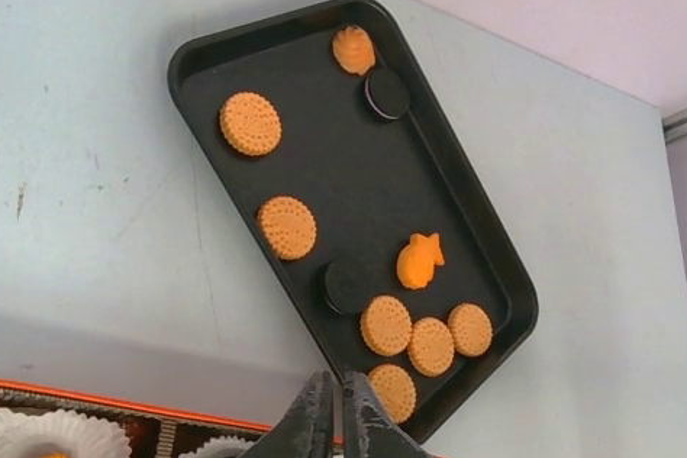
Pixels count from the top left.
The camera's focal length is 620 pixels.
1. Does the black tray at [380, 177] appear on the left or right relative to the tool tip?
right
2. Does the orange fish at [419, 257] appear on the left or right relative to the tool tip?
right
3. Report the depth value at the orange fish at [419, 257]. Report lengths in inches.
roughly 20.7 inches
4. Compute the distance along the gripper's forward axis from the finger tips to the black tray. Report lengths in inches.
roughly 13.8 inches
